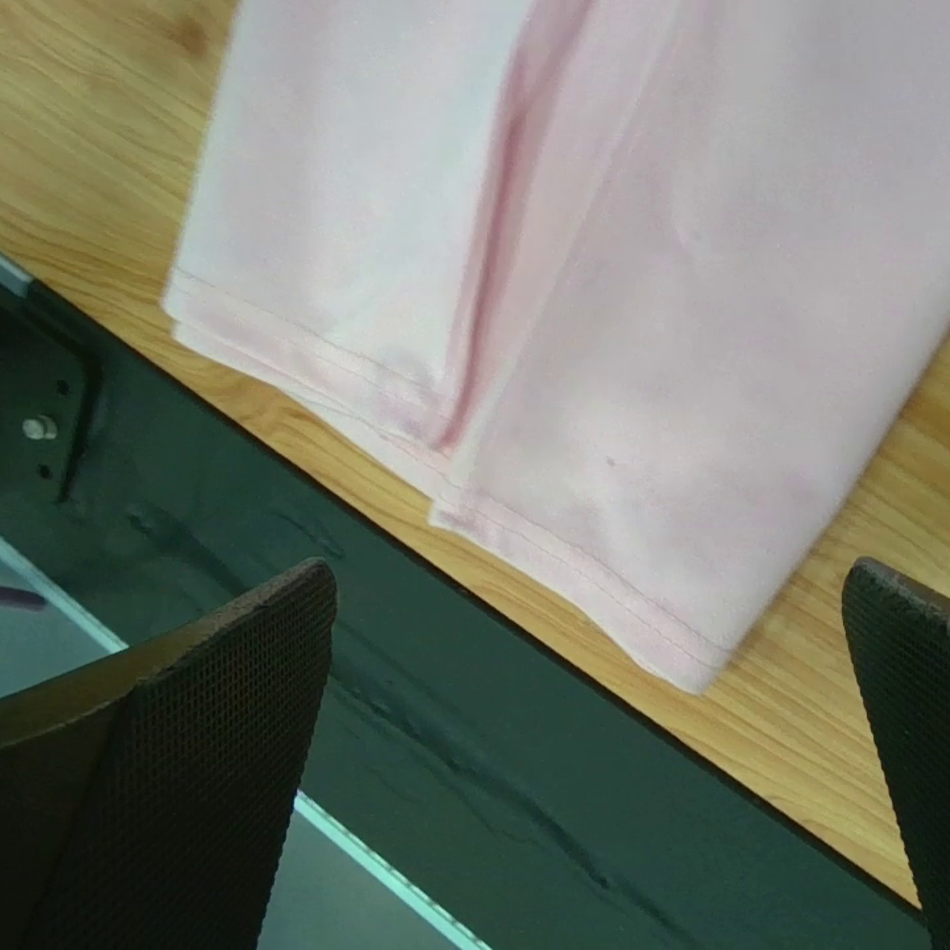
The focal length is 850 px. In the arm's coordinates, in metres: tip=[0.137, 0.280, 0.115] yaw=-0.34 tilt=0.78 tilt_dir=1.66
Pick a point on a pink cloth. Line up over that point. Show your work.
Pink cloth: pixel (593, 232)
Going straight down, the gripper lands at: (740, 468)
Offset right in the image: about -0.044 m
Offset up in the image: about 0.067 m
Image right, in the arm's axes = (cos(yaw), sin(yaw)) = (cos(-0.34), sin(-0.34)) = (0.943, -0.333)
Image up, in the arm's axes = (-sin(yaw), cos(yaw)) = (0.333, 0.943)
Move = offset right * image right + offset up * image up = -0.044 * (0.943, -0.333) + 0.067 * (0.333, 0.943) = (-0.019, 0.078) m
New position = tip + move = (0.137, 0.280) + (-0.019, 0.078) = (0.118, 0.358) m
Distance to move = sqrt((-0.019)^2 + 0.078^2) = 0.080 m
Lined up before moving (within 0.02 m)? 0.080 >= 0.02, so no
